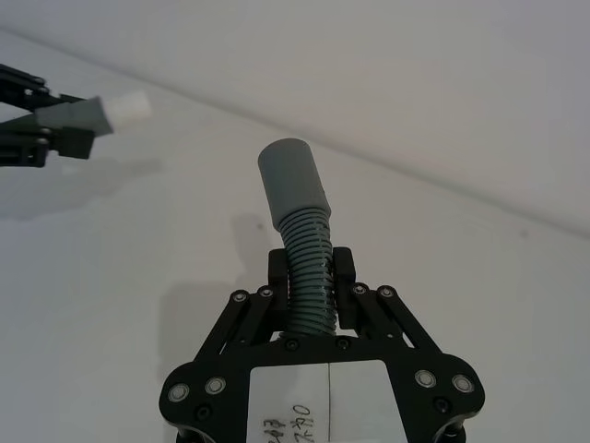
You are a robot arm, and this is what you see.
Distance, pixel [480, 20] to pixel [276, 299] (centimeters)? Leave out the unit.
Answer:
27.9
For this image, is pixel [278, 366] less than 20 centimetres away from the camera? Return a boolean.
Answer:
True
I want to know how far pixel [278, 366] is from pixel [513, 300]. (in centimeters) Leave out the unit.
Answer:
23.5
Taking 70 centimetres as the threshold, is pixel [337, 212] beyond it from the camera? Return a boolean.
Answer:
False
